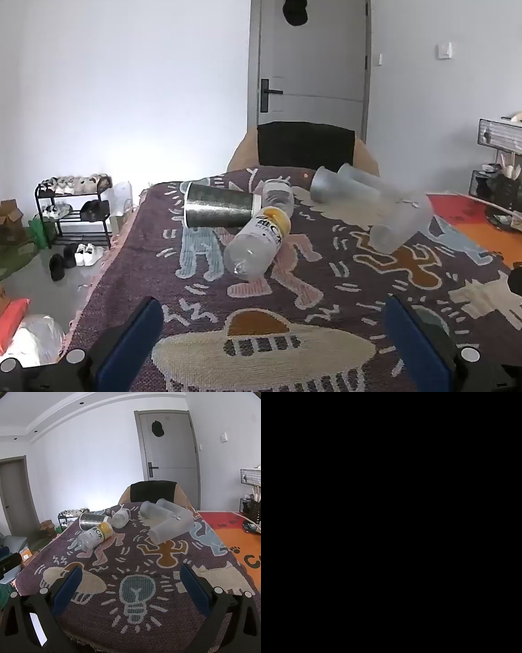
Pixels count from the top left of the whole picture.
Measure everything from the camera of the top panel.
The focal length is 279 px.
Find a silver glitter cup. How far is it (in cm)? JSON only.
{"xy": [220, 204], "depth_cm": 48.5}
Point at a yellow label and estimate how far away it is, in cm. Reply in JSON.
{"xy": [270, 225], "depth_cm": 40.2}
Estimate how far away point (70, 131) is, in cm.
162.3
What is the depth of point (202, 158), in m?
1.896
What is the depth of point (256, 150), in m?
0.850
